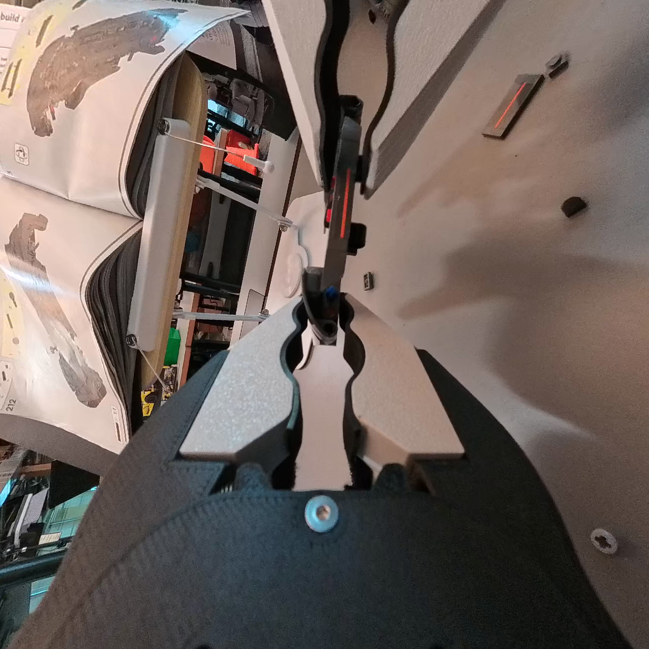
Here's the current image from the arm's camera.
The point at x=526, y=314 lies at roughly fifteen centimetres from the camera.
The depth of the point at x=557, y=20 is fifteen centimetres.
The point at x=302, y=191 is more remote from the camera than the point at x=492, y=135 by twenty-four centimetres.
